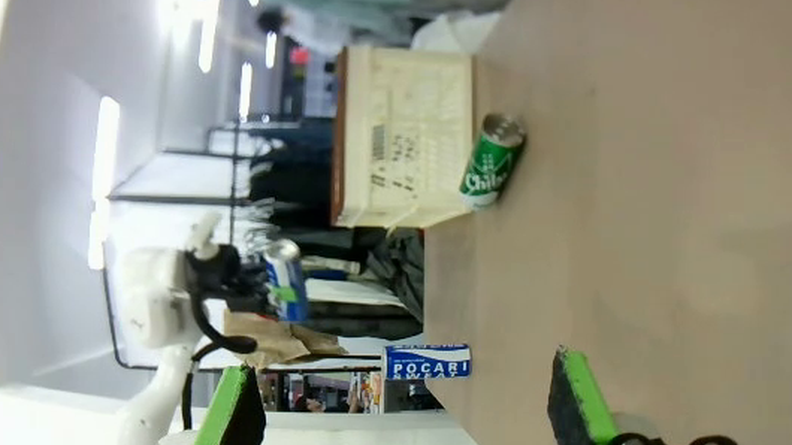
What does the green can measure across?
5.4 centimetres
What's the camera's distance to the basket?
81.0 centimetres
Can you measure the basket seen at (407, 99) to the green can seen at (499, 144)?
24.0 centimetres
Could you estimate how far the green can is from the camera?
60.9 centimetres
